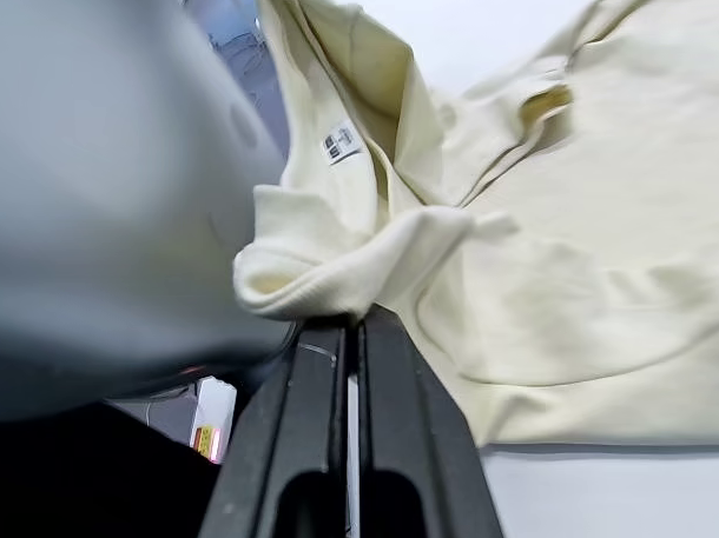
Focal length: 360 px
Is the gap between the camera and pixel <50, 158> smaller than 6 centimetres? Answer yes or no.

no

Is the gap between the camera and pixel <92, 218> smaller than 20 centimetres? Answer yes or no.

yes

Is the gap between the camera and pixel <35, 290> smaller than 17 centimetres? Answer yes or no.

yes

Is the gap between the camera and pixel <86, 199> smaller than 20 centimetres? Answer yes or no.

yes

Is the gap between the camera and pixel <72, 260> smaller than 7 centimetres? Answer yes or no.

no

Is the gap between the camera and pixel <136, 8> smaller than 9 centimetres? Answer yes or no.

no

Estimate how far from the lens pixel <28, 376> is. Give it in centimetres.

The camera is 9.6 centimetres from pixel <28, 376>.

